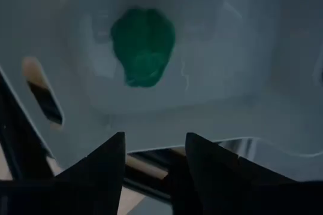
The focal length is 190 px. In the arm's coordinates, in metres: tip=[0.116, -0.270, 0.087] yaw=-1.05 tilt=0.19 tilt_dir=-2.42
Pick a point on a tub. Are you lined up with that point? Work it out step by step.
Tub: at (226, 59)
Going straight down, the gripper lands at: (144, 76)
Offset right in the picture: about 0.080 m
Offset up in the picture: about 0.019 m
Picture right, in the arm's axes = (cos(yaw), sin(yaw)) = (cos(-1.05), sin(-1.05)) = (0.498, -0.867)
Picture up, in the arm's axes = (-sin(yaw), cos(yaw)) = (0.867, 0.498)
Move = offset right * picture right + offset up * picture up = 0.080 * (0.498, -0.867) + 0.019 * (0.867, 0.498) = (0.056, -0.060) m
New position = tip + move = (0.116, -0.270) + (0.056, -0.060) = (0.172, -0.330) m
Distance to move = sqrt(0.056^2 + (-0.060)^2) = 0.082 m
Lined up (within 0.02 m)? 0.082 >= 0.02, so no
